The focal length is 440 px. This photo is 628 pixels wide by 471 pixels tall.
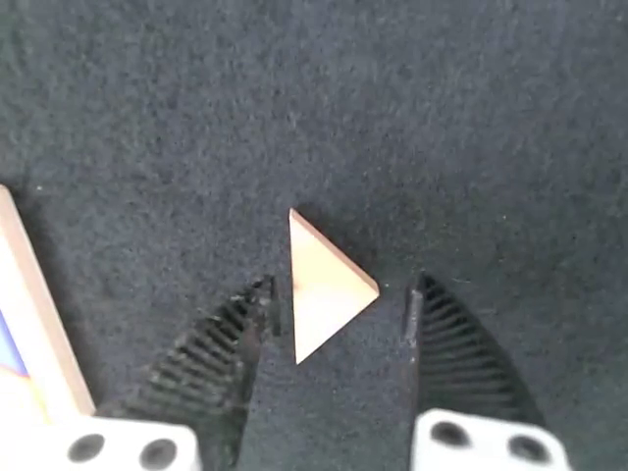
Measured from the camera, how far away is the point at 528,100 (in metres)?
0.117

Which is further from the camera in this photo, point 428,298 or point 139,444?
point 428,298

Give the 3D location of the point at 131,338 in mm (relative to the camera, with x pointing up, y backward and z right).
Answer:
(-34, -141, -55)

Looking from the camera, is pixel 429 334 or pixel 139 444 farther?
pixel 429 334

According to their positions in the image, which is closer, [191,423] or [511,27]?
[191,423]

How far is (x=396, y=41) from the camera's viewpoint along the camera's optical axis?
111 millimetres

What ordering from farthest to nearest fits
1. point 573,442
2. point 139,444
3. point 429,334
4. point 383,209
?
1. point 573,442
2. point 383,209
3. point 429,334
4. point 139,444

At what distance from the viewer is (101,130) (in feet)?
0.384

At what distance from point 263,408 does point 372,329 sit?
4.7cm

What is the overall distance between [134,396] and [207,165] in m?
0.061

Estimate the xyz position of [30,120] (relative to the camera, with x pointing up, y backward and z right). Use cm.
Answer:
(2.8, -11.6, -7.2)

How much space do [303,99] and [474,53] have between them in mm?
44

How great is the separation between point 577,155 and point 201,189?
10.3 centimetres

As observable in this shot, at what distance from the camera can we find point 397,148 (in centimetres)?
12.0

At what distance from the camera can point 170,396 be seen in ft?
0.283

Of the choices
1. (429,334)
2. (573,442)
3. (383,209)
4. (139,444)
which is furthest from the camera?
(573,442)

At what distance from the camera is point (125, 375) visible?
146 millimetres

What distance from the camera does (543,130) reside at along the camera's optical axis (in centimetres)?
11.9

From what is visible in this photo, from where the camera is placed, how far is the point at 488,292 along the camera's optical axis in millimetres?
137

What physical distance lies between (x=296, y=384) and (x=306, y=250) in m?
0.051

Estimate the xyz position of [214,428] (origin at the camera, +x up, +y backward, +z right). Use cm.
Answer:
(-3.6, -8.1, -1.7)

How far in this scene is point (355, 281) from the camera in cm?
12.9

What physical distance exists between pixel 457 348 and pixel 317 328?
4.7 centimetres
